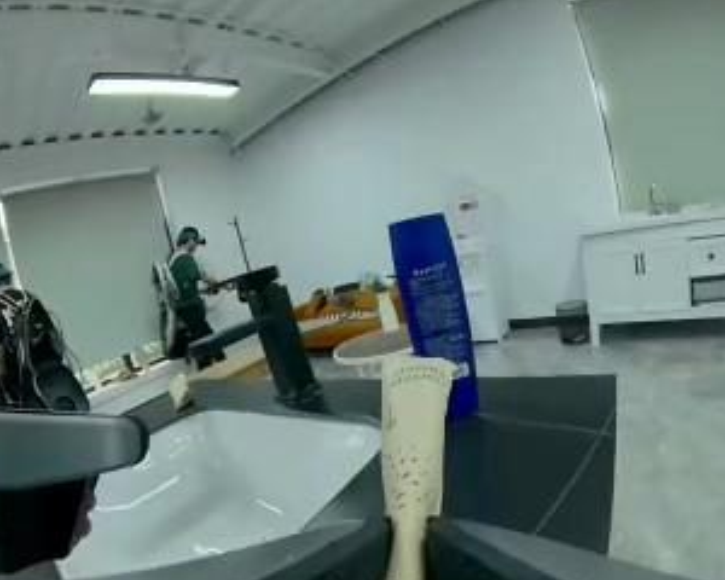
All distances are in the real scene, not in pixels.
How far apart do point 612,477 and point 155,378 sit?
14.089 ft

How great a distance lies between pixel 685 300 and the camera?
1.712m

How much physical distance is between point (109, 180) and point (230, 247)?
62.25 inches

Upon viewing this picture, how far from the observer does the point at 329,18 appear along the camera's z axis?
2691 mm

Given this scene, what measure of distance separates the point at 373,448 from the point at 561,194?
2778 mm

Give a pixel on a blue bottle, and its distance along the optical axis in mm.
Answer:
(424,315), 301 mm

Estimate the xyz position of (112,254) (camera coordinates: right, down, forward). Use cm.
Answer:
(-267.9, -42.7, 362.0)

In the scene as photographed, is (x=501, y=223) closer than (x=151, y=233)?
Yes

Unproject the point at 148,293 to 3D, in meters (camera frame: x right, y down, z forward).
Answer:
(-2.388, -0.004, 3.866)

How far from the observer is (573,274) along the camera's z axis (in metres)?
2.568

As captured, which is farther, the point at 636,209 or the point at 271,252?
the point at 271,252

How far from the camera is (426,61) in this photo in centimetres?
289.4

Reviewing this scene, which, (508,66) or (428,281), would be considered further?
(508,66)

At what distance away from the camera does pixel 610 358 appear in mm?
1885

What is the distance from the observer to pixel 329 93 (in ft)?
11.685

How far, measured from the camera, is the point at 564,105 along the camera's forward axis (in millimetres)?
2349

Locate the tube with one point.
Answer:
(404, 515)

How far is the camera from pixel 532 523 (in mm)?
172

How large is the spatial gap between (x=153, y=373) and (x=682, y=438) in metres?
4.373
